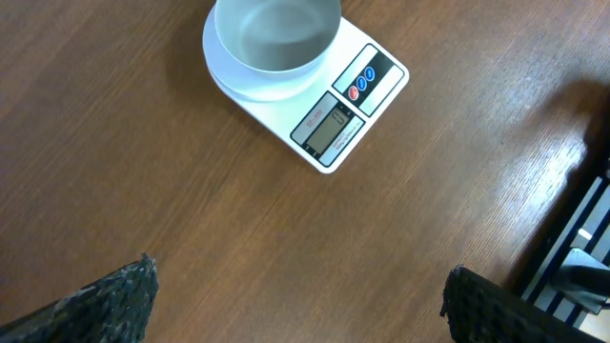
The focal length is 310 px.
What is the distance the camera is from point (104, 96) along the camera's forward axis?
0.376m

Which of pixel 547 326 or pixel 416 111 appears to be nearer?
pixel 547 326

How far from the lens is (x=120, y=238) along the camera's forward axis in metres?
0.350

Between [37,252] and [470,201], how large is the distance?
0.494m

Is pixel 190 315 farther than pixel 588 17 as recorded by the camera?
No

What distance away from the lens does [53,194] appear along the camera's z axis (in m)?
0.361

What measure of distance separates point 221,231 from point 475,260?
11.01 inches

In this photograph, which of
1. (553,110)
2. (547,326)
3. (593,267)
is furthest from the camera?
(553,110)

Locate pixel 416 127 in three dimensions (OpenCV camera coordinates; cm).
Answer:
(12.7, -5.2, 35.6)

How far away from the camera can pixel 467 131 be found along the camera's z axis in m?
0.353

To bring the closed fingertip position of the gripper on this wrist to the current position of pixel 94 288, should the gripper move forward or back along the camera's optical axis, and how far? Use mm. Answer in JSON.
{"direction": "back", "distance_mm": 23}

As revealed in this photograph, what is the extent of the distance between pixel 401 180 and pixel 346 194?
64mm

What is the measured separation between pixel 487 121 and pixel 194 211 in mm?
350

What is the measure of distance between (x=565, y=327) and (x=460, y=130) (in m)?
0.329

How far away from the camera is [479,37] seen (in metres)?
0.368

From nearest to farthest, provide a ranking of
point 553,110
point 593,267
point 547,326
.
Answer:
point 547,326 < point 593,267 < point 553,110

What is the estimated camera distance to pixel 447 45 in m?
0.368

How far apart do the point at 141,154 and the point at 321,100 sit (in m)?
0.220

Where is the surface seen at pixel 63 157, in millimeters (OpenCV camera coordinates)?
(-290, -17, 367)

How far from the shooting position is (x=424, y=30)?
1.221 feet

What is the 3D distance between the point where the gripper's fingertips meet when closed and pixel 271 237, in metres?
0.254

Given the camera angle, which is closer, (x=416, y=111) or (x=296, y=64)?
(x=296, y=64)

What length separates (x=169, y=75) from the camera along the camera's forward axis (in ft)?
1.237

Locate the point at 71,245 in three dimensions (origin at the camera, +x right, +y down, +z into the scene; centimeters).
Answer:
(-26.8, 8.4, 35.1)

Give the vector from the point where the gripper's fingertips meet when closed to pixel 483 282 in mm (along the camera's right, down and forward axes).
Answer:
(48, -4, -14)

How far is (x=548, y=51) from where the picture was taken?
362mm

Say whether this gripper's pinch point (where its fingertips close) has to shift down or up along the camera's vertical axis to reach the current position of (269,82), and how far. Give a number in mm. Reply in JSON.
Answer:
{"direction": "up", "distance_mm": 127}
